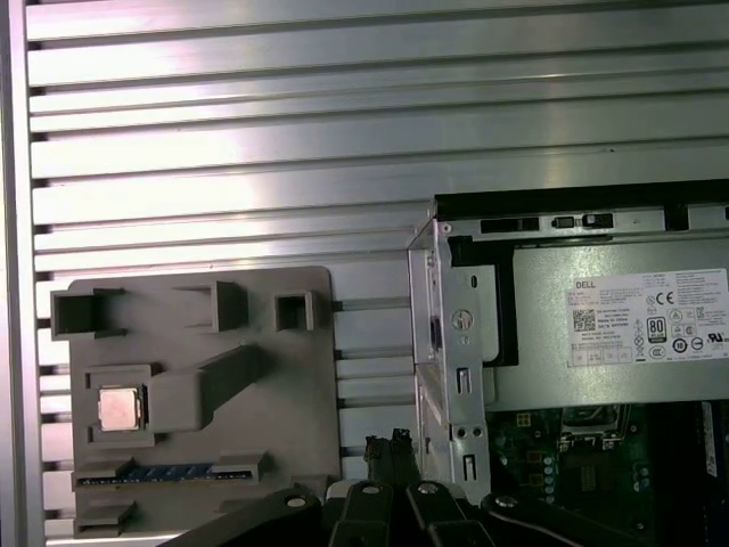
Distance of the surface at [614, 116] from the lens?
A) 84.9 centimeters
B) 56.4 centimeters
C) 37.5 centimeters
Answer: C) 37.5 centimeters
I need to know if the thin blue-green module at [172, 470] is closer than 15 centimeters to the camera.
A) Yes
B) No
Answer: B) No
Using depth, how far is the thin blue-green module at [172, 470] from the surface at [7, 258]?
A) 77.9 centimeters
B) 143.3 centimeters
C) 42.3 centimeters
D) 23.0 centimeters
Answer: D) 23.0 centimeters
